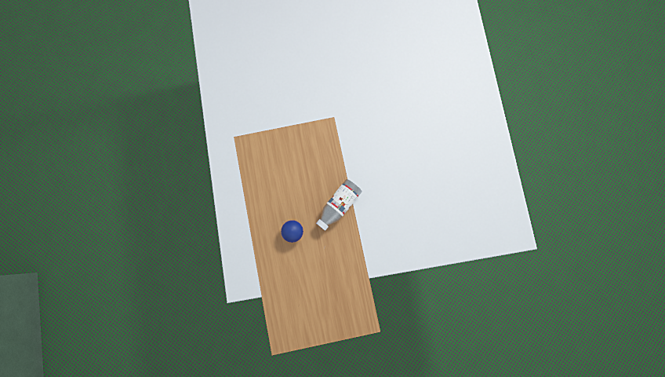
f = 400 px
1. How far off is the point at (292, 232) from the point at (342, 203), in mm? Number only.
143
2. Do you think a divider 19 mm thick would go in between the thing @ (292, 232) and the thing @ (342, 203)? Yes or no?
Yes.
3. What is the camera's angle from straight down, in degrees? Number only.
9
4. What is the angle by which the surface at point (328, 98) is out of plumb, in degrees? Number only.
90
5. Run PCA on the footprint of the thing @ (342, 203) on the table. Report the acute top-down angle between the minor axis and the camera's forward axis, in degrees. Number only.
51
